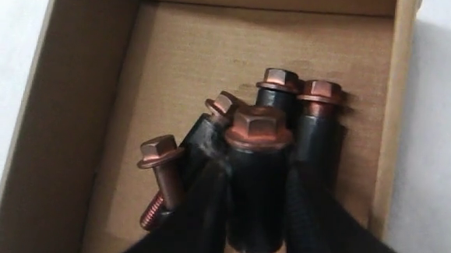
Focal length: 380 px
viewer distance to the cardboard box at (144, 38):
0.210 m
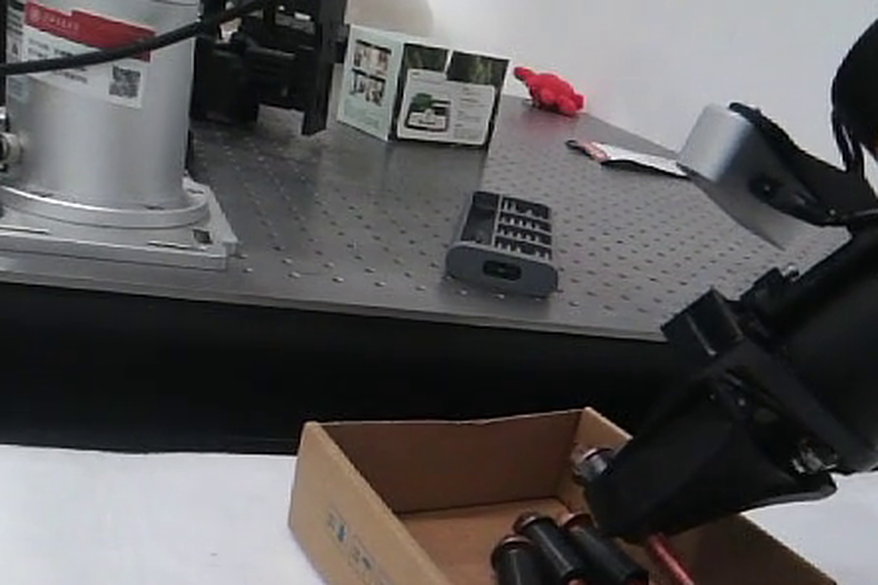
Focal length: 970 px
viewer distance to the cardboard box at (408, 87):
0.946 m
